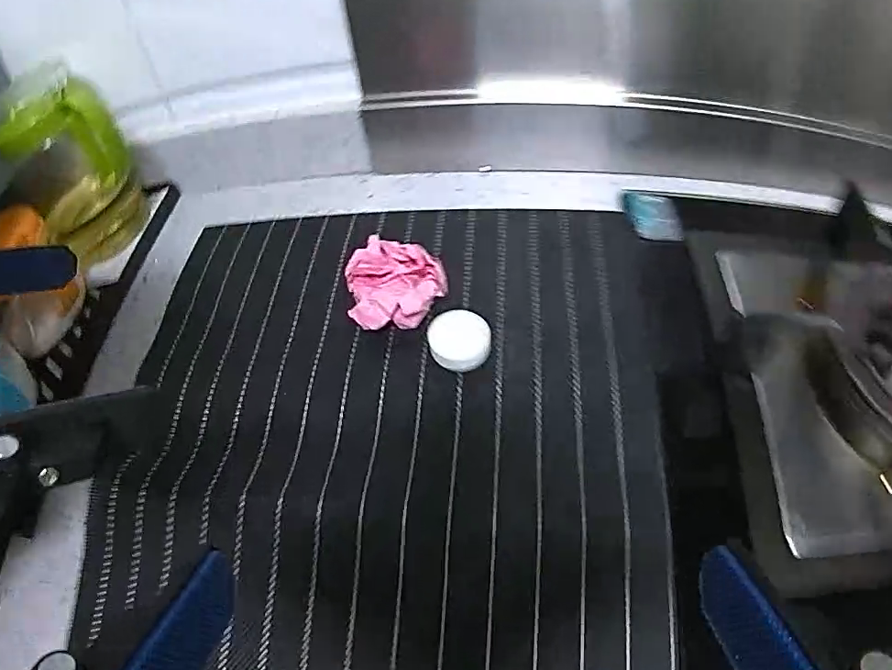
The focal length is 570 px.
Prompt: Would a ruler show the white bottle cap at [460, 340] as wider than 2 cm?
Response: yes

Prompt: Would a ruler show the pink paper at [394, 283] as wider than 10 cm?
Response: no

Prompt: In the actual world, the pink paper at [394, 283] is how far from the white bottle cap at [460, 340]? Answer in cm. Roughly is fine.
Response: 5 cm

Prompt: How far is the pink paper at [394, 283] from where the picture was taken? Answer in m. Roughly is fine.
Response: 0.30 m

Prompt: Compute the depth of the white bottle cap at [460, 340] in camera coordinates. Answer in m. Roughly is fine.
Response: 0.29 m

